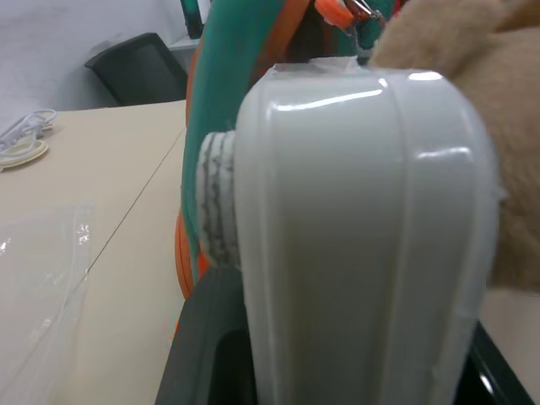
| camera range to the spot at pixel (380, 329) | 6.0 centimetres. |
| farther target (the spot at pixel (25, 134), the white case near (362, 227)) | The spot at pixel (25, 134). |
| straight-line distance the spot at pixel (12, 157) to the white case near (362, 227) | 70.8 centimetres. |
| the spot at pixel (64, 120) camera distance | 73.9 centimetres. |
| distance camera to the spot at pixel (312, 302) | 5.9 centimetres. |
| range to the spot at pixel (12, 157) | 57.9 centimetres. |
